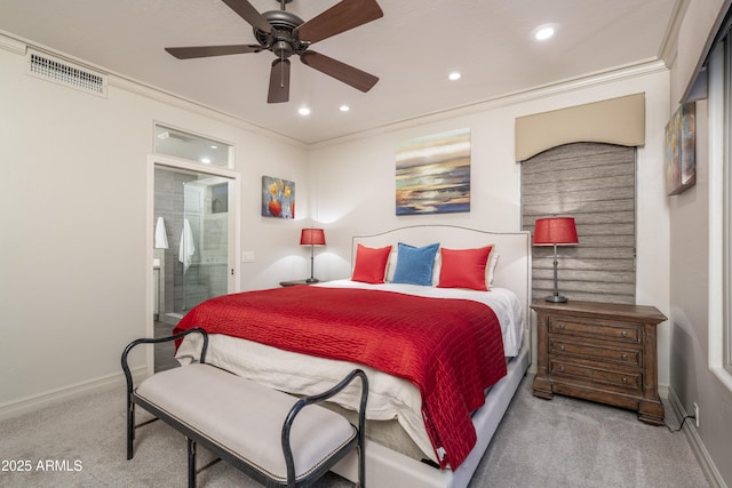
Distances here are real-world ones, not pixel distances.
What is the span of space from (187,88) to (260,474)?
10.9 feet

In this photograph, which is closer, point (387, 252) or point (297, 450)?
point (297, 450)

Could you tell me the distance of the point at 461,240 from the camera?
348 centimetres

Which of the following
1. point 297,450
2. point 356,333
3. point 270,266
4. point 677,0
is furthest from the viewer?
point 270,266

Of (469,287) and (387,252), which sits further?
(387,252)

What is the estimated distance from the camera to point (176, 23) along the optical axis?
221 centimetres

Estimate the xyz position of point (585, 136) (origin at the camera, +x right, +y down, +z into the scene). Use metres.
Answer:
(1.94, -0.95, 2.89)

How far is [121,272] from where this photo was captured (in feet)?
9.59

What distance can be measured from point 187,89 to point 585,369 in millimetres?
4214

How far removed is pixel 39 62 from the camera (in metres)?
2.49

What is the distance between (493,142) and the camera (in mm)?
3389

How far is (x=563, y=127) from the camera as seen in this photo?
300 cm

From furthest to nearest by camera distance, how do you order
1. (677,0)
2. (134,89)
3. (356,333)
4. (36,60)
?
(134,89) → (36,60) → (677,0) → (356,333)

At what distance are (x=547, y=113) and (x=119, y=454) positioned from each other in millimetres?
4161

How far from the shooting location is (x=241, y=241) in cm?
393

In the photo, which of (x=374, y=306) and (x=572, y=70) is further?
(x=572, y=70)

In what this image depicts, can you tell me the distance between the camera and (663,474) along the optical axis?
1.71 m

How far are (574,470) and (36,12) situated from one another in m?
4.25

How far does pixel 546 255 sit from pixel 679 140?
4.21ft

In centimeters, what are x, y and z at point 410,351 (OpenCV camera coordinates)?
(19, 47, 142)

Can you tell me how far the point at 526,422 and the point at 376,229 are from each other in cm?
261

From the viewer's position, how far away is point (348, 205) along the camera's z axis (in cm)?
448

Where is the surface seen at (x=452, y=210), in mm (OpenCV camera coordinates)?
(953, -366, 3605)
